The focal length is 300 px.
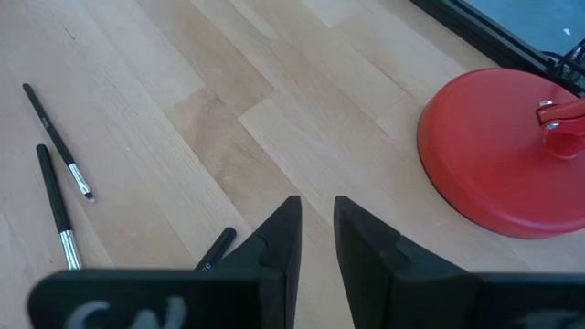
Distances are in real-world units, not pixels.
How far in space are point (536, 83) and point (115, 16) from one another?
413mm

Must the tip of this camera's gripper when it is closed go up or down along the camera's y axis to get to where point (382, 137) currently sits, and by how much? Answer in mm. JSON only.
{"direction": "up", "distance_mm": 42}

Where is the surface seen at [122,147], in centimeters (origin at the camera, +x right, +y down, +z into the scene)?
(-14.5, -1.5, 25.2)

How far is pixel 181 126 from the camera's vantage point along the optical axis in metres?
0.26

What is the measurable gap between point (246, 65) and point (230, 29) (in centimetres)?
5.2

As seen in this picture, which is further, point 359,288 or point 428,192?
point 428,192

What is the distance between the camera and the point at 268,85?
28.2cm

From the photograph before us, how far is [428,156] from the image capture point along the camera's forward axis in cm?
24.1

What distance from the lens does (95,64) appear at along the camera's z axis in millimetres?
288

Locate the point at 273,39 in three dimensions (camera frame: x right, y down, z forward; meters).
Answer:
(-0.020, -0.129, 0.305)

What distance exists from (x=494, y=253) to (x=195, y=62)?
1.009 ft

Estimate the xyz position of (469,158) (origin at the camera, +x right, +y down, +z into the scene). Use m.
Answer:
(0.134, -0.005, 0.225)

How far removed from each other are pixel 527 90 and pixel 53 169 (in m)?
0.40

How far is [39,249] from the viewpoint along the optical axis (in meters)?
0.22

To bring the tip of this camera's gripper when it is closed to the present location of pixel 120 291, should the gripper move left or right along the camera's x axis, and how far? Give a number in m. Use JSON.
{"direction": "left", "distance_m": 0.030}

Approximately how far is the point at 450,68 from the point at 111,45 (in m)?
0.34

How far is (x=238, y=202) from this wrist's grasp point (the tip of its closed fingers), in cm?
13.7

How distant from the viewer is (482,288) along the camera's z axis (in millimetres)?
37

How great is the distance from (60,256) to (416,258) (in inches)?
9.95

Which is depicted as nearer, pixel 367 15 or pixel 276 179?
pixel 276 179

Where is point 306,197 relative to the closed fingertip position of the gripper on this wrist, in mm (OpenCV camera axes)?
(0, 8, 128)

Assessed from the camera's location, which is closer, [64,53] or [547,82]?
[547,82]

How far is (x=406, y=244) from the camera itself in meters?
0.07

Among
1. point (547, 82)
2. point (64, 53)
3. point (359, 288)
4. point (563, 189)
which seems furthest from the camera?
point (64, 53)

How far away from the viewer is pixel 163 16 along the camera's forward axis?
31.6 cm

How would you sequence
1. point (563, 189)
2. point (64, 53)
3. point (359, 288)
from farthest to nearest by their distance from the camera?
point (64, 53) > point (563, 189) > point (359, 288)

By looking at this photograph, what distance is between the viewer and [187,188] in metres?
0.24
